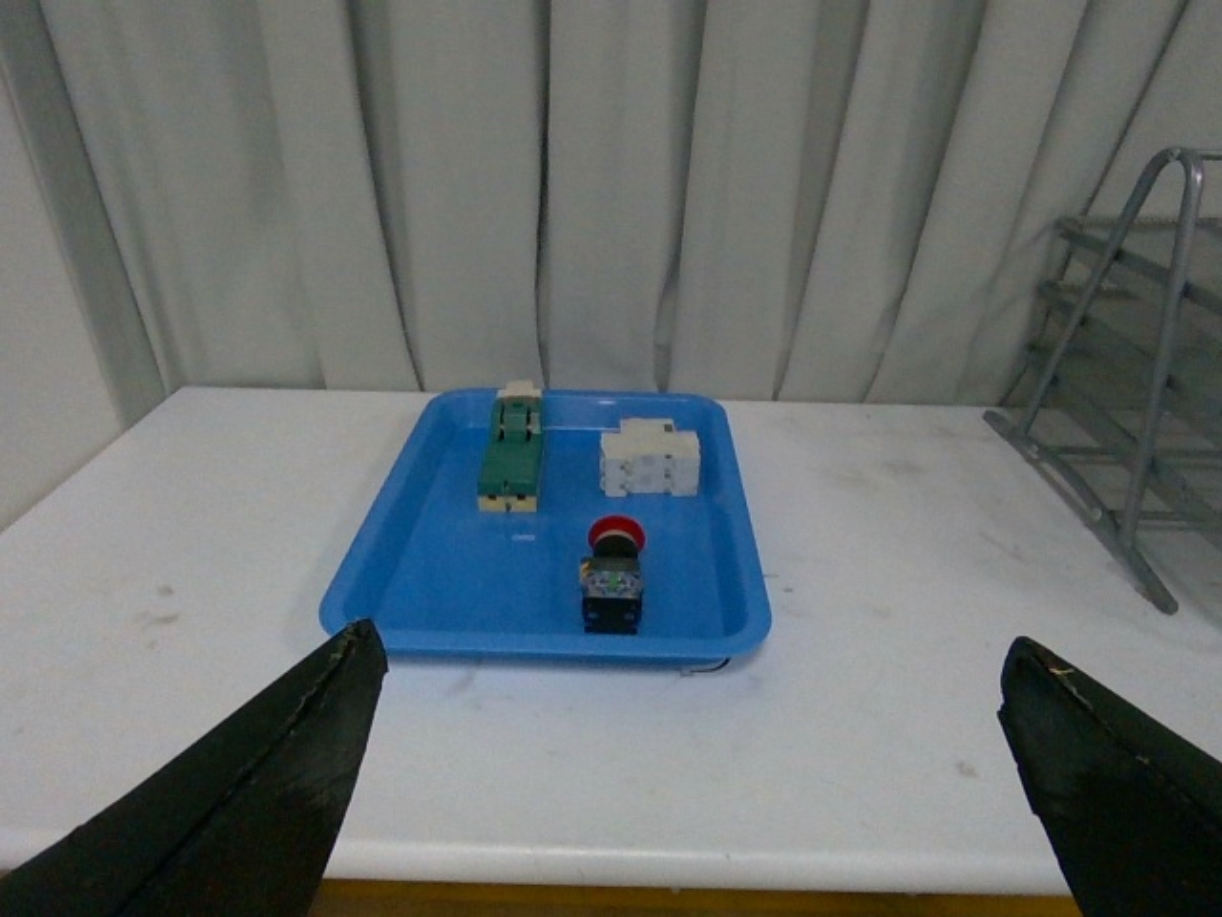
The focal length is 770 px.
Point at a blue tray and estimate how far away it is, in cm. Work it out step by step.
Pixel: (442, 562)
Opposite edges: (367, 517), (752, 532)
Size in pixels = √((752 − 367)² + (532 − 517)²) = 385 px
Real size ≈ 25.7 cm
Distance = focal length × real size ÷ size in pixels = 770 × 25.7 ÷ 385 = 51.4 cm
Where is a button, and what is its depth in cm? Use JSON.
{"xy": [611, 570], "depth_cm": 46.8}
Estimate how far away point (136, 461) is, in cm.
63.3
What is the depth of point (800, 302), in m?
0.68
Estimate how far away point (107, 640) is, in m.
0.46
